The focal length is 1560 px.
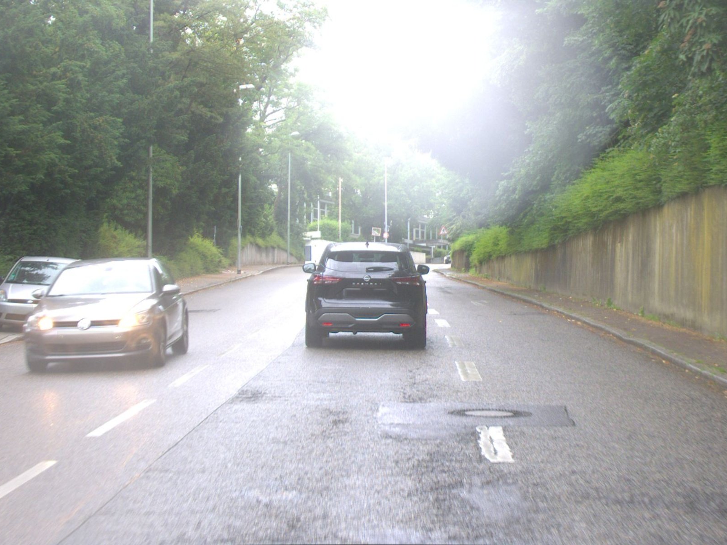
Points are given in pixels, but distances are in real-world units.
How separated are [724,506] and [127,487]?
366 cm

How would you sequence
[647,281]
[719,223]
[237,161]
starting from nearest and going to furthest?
[719,223]
[647,281]
[237,161]

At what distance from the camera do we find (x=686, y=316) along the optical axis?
28.7 m

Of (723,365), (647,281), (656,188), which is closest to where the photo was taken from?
(723,365)

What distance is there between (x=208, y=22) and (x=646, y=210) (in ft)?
98.1

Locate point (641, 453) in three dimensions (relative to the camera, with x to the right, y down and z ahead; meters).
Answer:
(2.09, 1.35, 11.73)

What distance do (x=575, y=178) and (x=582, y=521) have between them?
129 ft

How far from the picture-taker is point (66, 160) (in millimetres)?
38722

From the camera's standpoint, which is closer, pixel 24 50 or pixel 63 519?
pixel 63 519

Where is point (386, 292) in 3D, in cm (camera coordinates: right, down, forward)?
(33, 29, 2240)

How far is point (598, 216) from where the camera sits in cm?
3969

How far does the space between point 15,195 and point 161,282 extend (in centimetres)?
1864

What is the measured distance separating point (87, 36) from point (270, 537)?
1394 inches

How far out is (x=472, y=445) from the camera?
12.1 metres

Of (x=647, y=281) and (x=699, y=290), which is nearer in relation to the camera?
(x=699, y=290)

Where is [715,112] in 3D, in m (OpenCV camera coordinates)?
(5.29, -2.39, 23.44)

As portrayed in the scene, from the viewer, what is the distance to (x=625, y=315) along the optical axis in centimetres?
3181

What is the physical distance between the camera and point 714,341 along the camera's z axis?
78.1 feet

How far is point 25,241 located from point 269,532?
30.4m

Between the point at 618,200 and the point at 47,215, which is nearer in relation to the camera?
the point at 618,200

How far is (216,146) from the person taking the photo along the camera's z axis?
2672 inches

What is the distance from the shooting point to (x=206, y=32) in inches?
2536

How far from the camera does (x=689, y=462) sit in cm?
1121
